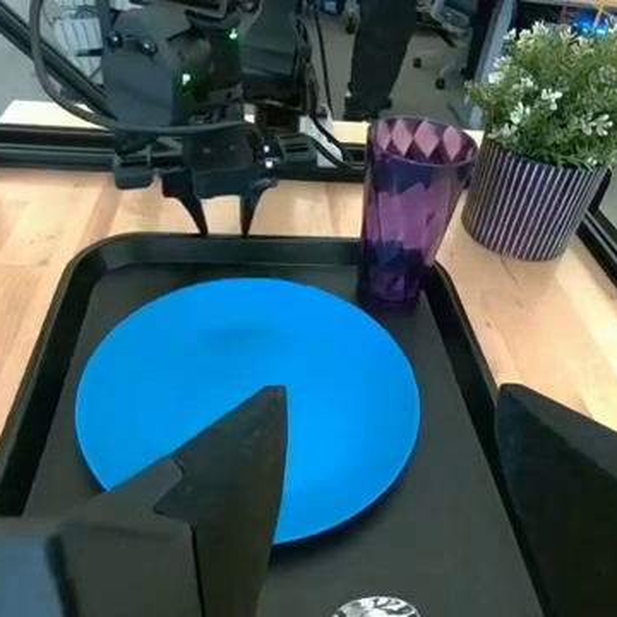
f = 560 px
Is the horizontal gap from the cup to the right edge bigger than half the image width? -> No
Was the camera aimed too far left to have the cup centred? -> Yes
